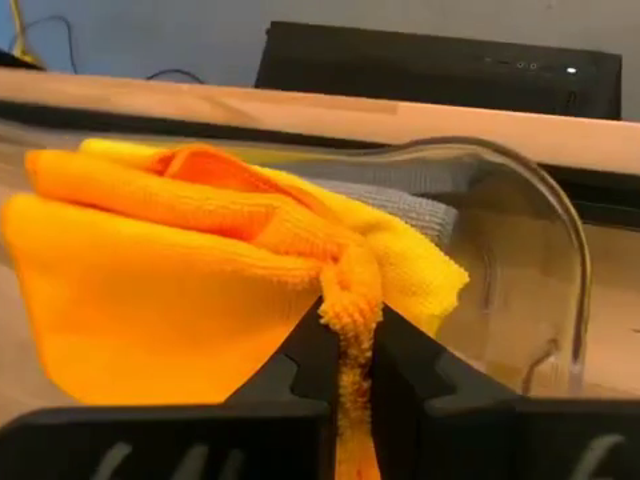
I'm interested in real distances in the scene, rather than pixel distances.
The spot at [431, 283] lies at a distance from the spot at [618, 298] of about 10.2 cm.
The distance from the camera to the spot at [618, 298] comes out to 18.0 cm.
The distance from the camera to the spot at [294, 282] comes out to 12.2 cm.
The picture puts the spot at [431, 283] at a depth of 13.1 cm.
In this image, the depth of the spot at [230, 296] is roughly 13.2 cm.
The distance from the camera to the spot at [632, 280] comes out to 17.8 cm.
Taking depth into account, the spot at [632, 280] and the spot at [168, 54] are 125.8 cm apart.
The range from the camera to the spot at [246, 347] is 13.7 cm.
